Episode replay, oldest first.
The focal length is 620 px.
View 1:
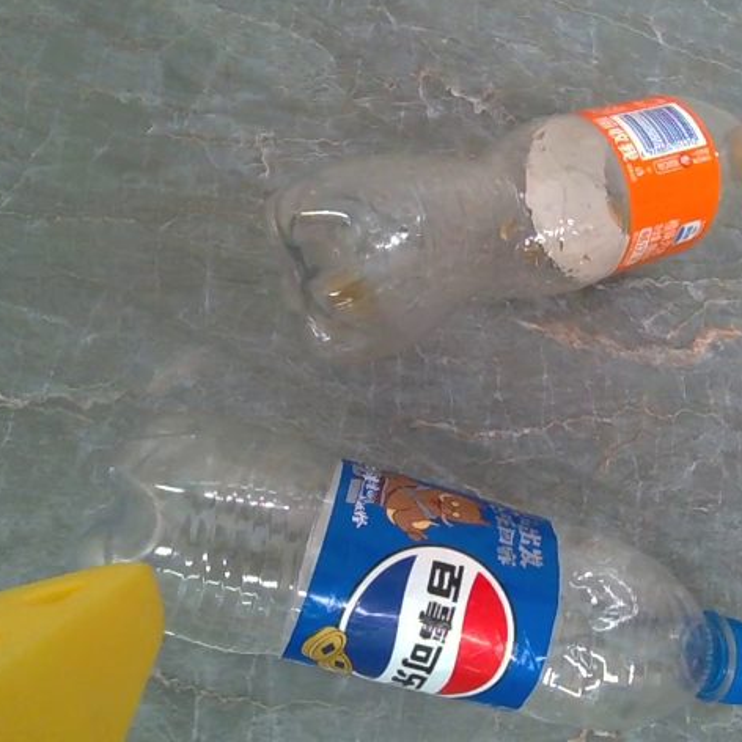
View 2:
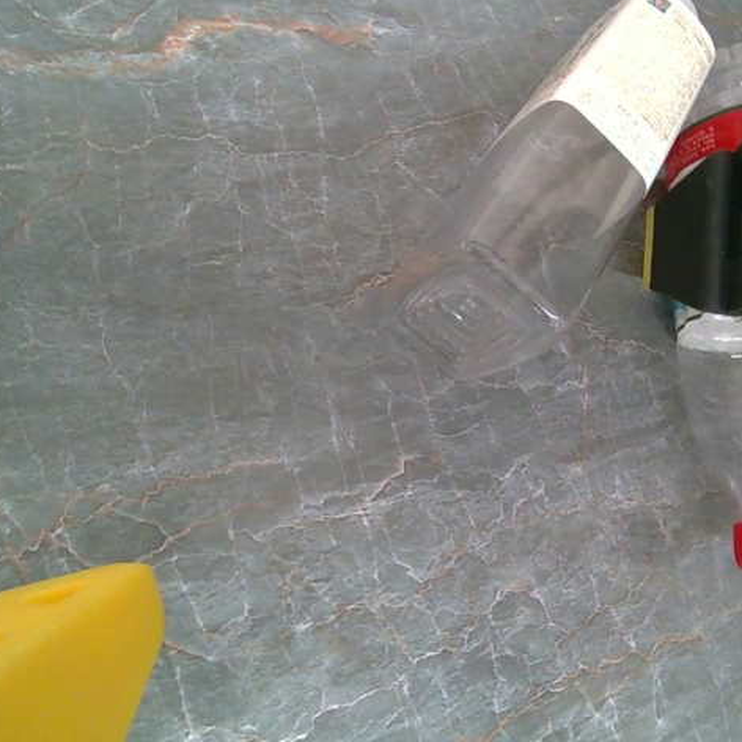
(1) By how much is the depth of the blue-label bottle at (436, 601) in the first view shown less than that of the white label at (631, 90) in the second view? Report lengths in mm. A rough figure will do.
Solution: 28 millimeters
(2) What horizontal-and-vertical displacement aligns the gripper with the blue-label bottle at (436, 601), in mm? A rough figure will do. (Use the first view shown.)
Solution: Left: 9 millimeters / down: 70 millimeters
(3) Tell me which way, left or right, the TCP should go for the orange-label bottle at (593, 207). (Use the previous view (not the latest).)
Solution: Right
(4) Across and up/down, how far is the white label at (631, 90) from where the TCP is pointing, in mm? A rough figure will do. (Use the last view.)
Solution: Right: 55 millimeters / up: 65 millimeters
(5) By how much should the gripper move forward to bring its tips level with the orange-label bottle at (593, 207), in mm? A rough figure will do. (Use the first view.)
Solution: Roughly 164 millimeters
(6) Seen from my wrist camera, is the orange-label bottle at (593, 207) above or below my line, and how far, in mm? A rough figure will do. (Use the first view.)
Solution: Up: 25 millimeters
